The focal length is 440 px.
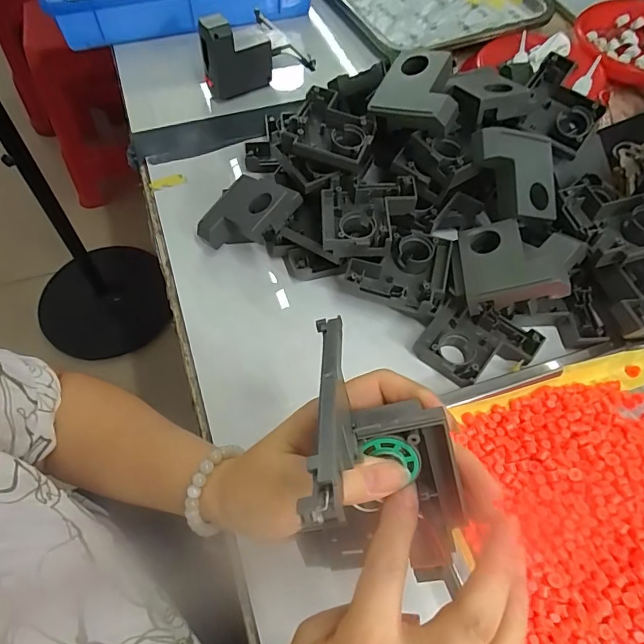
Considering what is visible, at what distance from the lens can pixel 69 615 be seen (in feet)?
0.635

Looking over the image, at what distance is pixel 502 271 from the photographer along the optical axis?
0.375 metres

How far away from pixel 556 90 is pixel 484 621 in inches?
19.01

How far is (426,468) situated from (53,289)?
1.452 metres

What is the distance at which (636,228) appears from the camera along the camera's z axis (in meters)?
0.405

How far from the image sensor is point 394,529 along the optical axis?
198 millimetres

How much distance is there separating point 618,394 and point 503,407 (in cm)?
9.7

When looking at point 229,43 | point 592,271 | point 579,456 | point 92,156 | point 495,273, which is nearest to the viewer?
point 579,456

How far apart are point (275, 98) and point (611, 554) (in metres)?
0.597

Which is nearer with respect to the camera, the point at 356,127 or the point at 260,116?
the point at 356,127

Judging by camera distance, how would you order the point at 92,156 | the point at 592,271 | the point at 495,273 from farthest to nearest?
the point at 92,156 > the point at 592,271 > the point at 495,273

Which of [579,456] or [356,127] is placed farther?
[356,127]

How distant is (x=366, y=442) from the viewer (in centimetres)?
19.0

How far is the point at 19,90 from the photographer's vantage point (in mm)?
1665

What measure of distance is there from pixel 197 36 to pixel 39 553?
69.6 cm

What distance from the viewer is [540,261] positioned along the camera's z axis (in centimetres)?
36.5

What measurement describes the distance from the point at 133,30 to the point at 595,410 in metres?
0.736

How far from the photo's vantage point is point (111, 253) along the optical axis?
55.83 inches

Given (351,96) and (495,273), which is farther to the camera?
(351,96)

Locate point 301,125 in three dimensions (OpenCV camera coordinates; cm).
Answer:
(-2.0, -17.5, 41.4)

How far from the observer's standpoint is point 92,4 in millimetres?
577

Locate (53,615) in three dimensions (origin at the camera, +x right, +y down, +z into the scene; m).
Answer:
(-0.123, 0.135, 0.188)

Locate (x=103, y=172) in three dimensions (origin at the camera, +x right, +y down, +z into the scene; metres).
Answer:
(-0.772, -0.517, 1.551)
